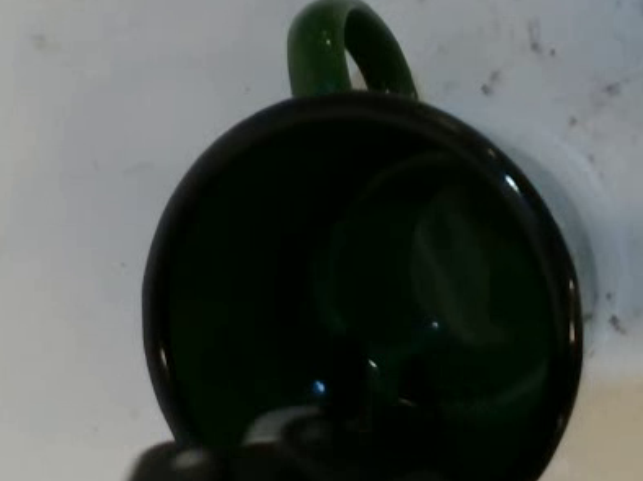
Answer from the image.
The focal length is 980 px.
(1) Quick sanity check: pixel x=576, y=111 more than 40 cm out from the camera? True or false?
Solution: false
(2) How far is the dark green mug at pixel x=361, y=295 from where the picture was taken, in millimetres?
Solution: ~235 mm
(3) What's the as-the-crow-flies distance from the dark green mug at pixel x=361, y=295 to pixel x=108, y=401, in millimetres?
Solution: ~109 mm
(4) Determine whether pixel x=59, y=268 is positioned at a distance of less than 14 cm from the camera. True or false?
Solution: false
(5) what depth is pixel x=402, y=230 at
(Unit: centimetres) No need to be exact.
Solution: ~23 cm
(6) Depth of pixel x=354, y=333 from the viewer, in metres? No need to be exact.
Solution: ~0.23 m
